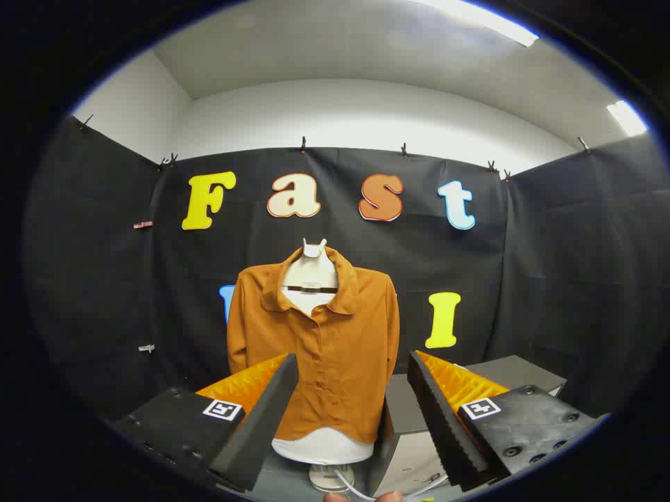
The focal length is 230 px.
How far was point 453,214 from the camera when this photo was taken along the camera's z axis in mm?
988

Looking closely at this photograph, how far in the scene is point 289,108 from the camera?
1.12m

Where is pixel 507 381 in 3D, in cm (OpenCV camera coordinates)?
(50.7, 44.9, 42.0)

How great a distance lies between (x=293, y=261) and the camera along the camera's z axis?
0.57 meters

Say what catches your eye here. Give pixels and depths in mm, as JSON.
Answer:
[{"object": "grey box", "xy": [504, 374], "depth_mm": 469}, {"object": "white dummy", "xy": [312, 276], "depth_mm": 555}, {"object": "orange shirt", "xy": [322, 341], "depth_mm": 511}]

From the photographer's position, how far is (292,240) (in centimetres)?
97.1

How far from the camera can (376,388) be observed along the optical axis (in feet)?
1.54

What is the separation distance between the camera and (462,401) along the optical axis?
0.07 metres

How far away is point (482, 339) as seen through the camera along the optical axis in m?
0.93

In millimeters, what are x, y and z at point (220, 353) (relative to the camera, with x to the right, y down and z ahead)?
(-540, 523, 852)

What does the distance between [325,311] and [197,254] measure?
756mm

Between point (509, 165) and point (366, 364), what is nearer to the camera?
point (366, 364)

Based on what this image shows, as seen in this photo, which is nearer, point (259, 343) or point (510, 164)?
point (259, 343)

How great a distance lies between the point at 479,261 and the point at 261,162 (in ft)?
4.04

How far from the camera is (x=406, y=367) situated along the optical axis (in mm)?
898

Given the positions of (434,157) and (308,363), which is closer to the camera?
(308,363)

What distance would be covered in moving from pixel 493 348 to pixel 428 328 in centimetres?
46.3

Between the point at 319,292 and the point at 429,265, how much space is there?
2.074 ft
